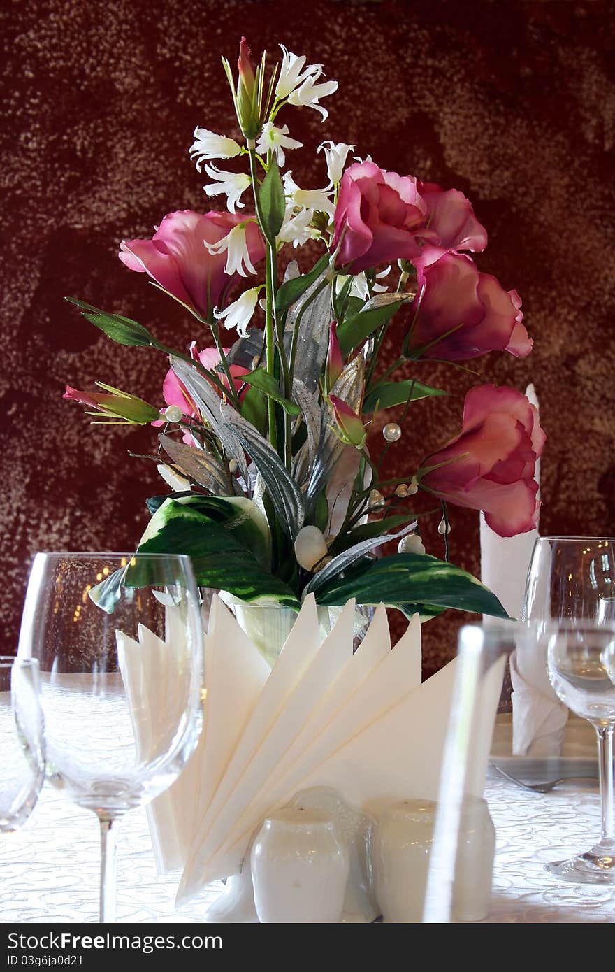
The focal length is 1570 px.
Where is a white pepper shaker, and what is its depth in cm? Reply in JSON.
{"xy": [299, 868], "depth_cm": 80.9}
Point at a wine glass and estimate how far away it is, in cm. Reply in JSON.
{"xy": [116, 682], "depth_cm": 73.3}
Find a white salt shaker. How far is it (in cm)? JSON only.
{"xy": [403, 859], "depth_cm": 81.9}
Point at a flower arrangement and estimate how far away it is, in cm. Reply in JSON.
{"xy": [321, 369], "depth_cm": 97.0}
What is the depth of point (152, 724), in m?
0.73
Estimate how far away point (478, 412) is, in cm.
96.0
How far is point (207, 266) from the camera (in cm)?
97.7
